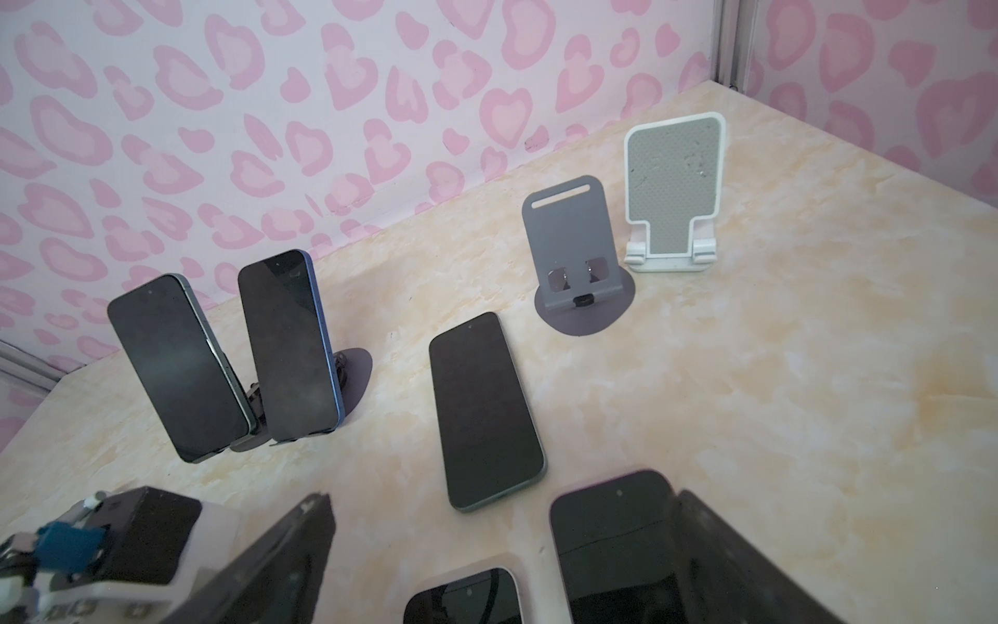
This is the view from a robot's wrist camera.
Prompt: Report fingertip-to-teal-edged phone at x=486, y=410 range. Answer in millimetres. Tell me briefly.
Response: The gap is 170 mm.

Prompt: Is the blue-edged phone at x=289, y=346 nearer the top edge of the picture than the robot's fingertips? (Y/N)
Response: Y.

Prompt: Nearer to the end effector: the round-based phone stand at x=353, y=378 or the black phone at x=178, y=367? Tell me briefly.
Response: The round-based phone stand sits closer.

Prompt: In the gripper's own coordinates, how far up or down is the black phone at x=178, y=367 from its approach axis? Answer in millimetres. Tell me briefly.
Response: Move 86 mm down.

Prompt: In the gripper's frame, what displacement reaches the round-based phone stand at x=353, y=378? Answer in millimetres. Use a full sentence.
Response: Go 137 mm to the left, 121 mm down and 220 mm forward.

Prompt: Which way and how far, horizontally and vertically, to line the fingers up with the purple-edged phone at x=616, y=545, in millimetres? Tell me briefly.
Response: Adjust 65 mm to the right and 98 mm down.

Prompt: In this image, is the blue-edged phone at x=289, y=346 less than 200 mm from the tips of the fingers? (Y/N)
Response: N

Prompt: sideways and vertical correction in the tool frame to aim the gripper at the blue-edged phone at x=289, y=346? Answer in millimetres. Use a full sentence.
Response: The gripper should go 172 mm to the left and 70 mm down.

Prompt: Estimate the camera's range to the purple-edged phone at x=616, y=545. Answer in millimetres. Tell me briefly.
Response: Roughly 185 mm.

